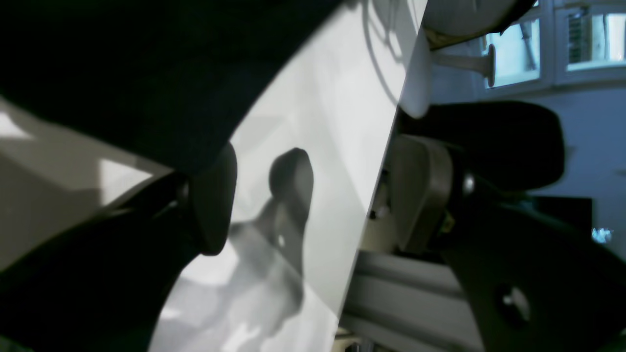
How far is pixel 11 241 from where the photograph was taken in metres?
0.06

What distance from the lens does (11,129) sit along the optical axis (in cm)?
5.8

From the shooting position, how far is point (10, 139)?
5.8cm
